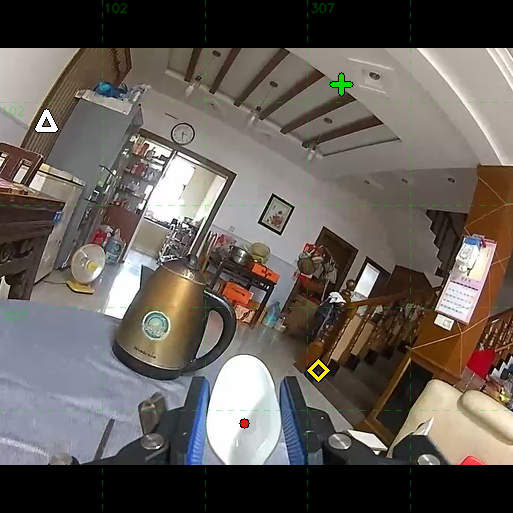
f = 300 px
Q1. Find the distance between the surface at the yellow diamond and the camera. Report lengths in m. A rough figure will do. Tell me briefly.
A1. It's 3.2 m away.

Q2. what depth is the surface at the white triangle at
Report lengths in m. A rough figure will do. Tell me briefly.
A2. 2.0 m from the camera.

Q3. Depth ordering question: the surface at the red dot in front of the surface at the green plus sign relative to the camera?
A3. yes

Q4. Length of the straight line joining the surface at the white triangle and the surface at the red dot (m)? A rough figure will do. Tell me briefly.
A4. Looks like 2.9 m.

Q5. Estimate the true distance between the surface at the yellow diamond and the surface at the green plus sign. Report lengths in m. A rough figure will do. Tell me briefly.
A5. Best guess: 3.0 m.

